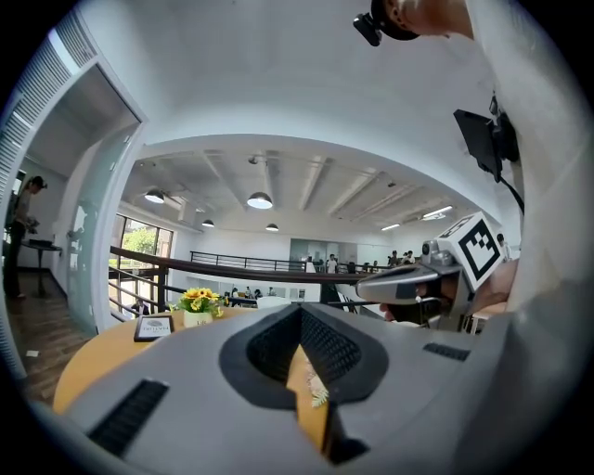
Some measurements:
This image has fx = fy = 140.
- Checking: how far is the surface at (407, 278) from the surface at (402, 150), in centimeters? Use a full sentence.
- The direct distance between the surface at (407, 278) and the surface at (402, 150) works out to 178.8 centimeters.
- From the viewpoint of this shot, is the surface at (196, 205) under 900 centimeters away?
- Yep.
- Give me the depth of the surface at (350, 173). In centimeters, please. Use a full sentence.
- The surface at (350, 173) sits 359.9 centimeters from the camera.
